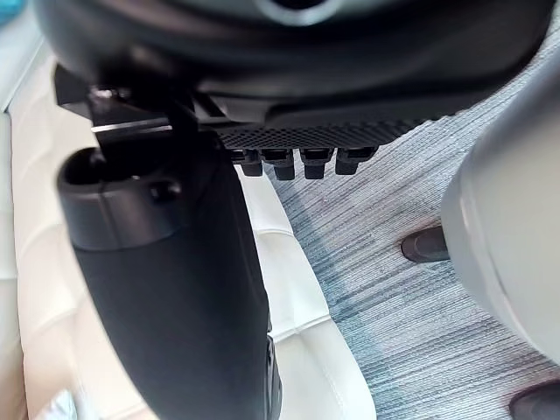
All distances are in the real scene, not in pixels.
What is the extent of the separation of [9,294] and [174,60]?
29.95 inches

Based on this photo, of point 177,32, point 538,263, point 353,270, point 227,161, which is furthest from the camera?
point 353,270

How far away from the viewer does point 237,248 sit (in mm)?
62

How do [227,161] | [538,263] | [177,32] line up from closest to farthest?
1. [177,32]
2. [227,161]
3. [538,263]

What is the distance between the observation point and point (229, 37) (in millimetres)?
42

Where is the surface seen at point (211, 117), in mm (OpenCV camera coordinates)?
(-16, -21, 57)

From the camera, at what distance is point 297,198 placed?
0.736 metres

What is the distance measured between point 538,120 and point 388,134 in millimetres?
137

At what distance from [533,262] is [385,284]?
468mm

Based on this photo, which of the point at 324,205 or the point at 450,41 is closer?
the point at 450,41

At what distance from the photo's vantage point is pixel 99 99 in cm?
4.8

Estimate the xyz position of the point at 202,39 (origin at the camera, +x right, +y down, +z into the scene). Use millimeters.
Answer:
(-13, -28, 42)

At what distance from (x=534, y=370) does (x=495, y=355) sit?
0.064 m

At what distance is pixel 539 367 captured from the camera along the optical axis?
47.4 centimetres

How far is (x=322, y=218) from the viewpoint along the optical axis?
0.694 meters

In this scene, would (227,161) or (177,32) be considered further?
(227,161)

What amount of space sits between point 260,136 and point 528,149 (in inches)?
6.82

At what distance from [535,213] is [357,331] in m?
0.547

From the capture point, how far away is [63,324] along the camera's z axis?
43.0cm

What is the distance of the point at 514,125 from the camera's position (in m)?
0.162

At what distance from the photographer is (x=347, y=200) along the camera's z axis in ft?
2.190

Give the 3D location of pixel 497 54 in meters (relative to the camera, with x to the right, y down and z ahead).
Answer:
(0.038, -0.029, 0.047)

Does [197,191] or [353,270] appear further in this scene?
[353,270]
